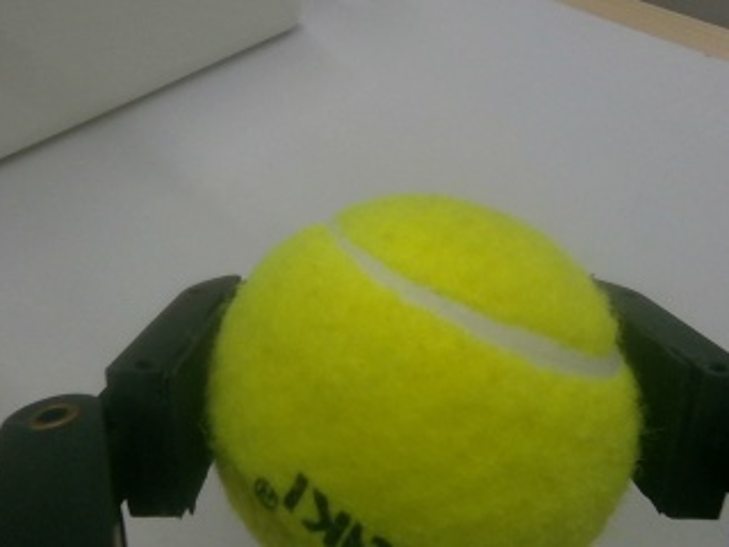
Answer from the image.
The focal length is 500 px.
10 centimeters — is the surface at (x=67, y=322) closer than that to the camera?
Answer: No
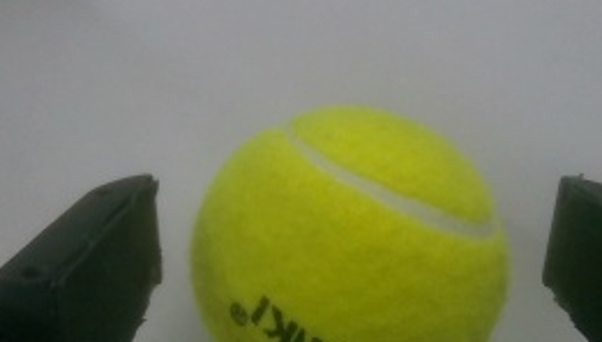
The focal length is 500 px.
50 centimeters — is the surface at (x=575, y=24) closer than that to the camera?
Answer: Yes
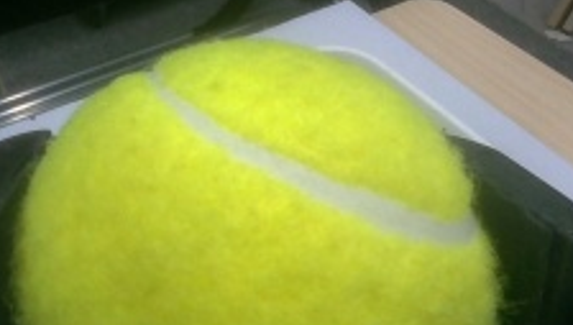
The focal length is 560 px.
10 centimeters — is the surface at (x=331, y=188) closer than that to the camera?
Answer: Yes
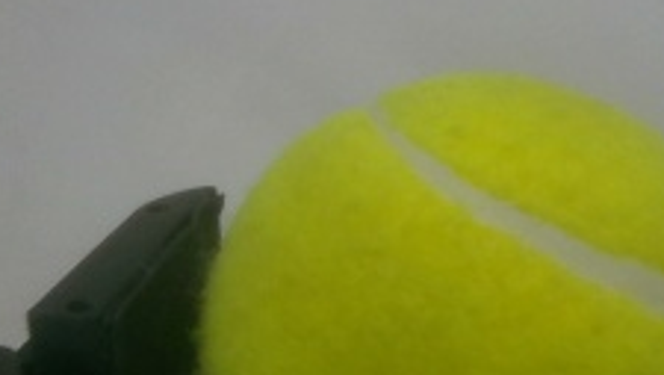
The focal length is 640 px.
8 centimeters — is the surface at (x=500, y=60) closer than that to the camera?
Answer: No
